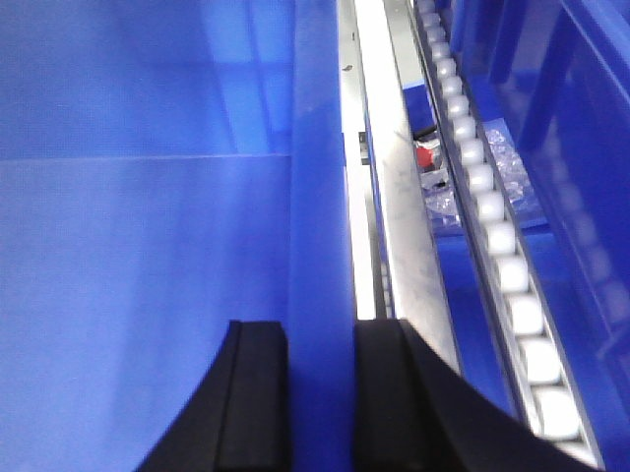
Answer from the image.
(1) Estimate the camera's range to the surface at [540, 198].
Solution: 35.6cm
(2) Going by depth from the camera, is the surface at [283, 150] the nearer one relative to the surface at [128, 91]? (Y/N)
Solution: N
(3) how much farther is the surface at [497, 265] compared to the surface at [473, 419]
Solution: 31.2cm
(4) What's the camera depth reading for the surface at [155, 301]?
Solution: 28.2cm
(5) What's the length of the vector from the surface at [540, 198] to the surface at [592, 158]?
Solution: 6.1cm
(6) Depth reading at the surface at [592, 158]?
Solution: 29.9cm
